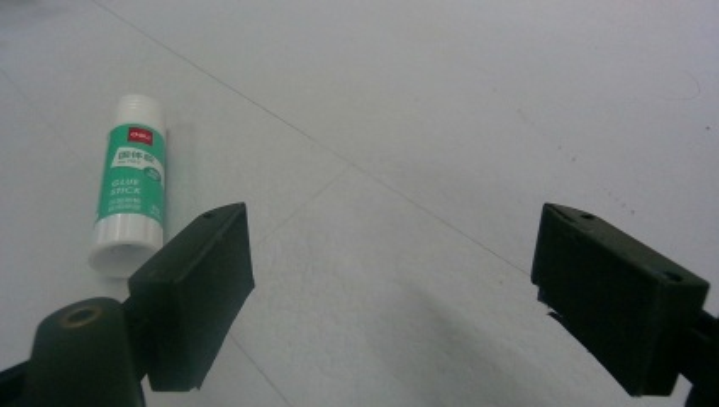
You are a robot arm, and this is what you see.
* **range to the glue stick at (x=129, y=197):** 151 mm.
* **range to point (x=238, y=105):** 221 mm.
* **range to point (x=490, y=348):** 131 mm.
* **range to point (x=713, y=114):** 193 mm.
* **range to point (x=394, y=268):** 151 mm.
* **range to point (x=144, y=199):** 154 mm.
